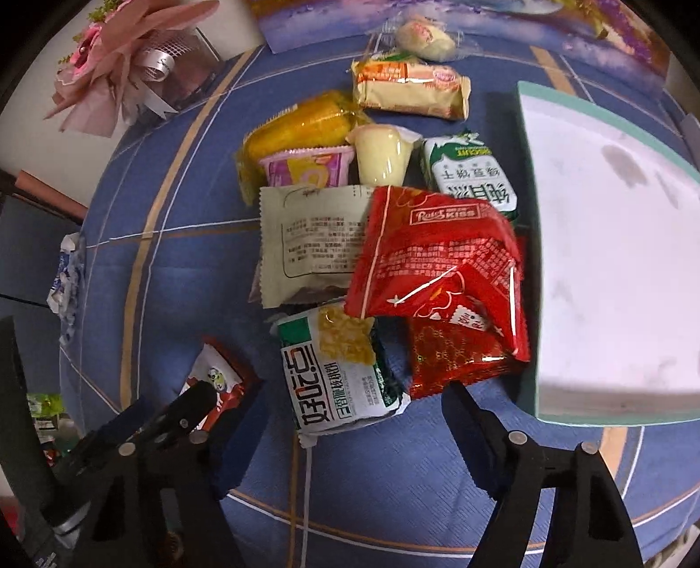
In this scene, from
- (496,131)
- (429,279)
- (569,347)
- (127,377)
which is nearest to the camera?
(429,279)

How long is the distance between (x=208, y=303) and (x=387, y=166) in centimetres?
16.4

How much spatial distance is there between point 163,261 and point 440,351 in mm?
258

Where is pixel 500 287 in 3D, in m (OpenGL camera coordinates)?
(0.058, 0.000, -0.093)

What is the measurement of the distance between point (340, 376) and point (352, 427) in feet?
0.092

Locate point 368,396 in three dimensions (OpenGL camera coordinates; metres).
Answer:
(0.009, -0.053, -0.120)

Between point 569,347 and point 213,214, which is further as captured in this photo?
point 213,214

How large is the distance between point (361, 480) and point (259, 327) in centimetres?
12.0

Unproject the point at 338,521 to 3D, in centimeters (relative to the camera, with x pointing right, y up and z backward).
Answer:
(-0.9, -15.4, -12.7)

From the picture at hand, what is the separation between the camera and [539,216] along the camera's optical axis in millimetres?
114

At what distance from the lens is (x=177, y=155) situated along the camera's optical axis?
0.274m

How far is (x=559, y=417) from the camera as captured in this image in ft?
0.313

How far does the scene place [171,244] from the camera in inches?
8.93

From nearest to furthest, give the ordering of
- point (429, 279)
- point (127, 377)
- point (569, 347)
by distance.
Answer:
point (429, 279) < point (569, 347) < point (127, 377)

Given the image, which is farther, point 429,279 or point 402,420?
point 402,420

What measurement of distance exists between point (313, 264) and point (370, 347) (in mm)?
48

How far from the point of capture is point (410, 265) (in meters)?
0.094

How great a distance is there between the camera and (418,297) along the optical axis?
0.092m

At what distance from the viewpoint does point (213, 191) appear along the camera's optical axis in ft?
0.740

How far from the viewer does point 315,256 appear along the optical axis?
12.5 cm

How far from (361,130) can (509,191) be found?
0.092 m

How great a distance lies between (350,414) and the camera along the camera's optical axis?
12.1 centimetres

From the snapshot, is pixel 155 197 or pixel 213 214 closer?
pixel 213 214
